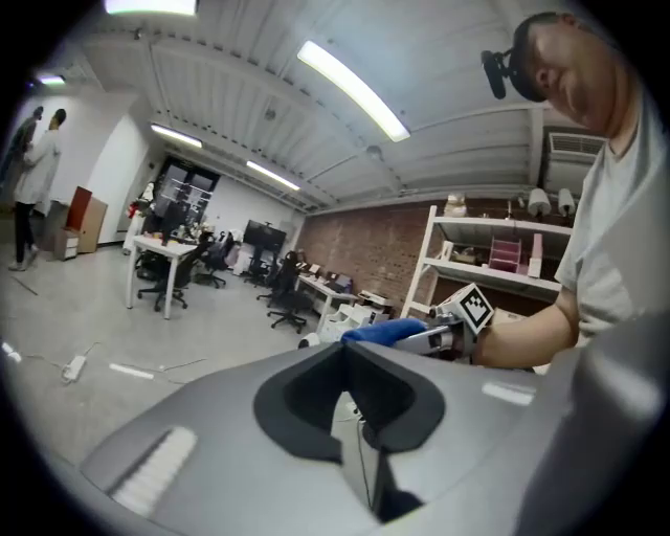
(1) What's the extra depth of the spot at (238, 177) beyond the spot at (396, 203)?
Solution: 3.0 feet
(2) Could you check which is nearer to the camera, the spot at (240, 226) or the spot at (403, 249)?
Solution: the spot at (403, 249)
(3) depth check: the spot at (399, 163) vs the spot at (352, 225), which is farther
Solution: the spot at (352, 225)
(4) Can you measure the spot at (396, 203) to the spot at (403, 249)?
Solution: 3.0 feet
(5) What distance is there between the spot at (238, 177) and the spot at (399, 163)?
Solution: 13.2 feet
